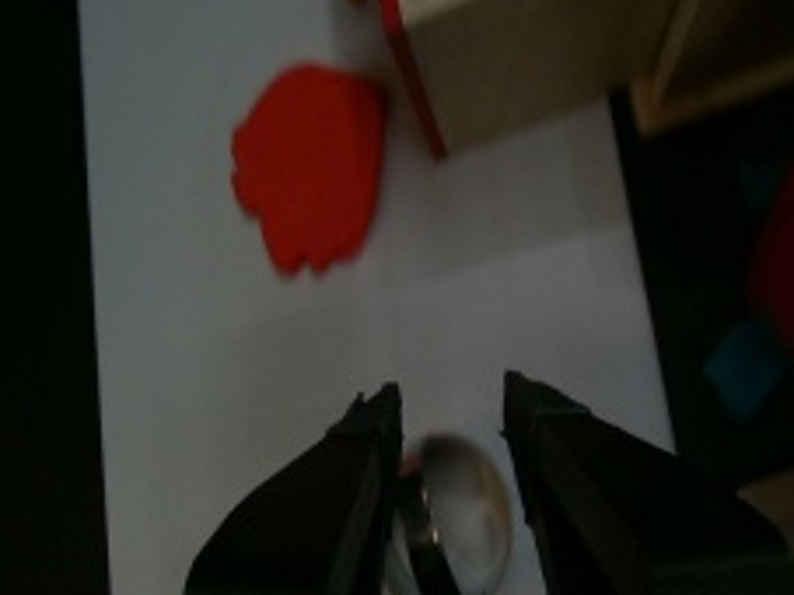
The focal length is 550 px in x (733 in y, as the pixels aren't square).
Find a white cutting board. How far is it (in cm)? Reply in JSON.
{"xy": [187, 418], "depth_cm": 26.1}
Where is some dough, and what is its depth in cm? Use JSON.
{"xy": [320, 162], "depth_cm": 26.2}
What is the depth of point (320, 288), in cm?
25.8
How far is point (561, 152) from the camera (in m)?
0.247
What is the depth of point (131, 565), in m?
0.257
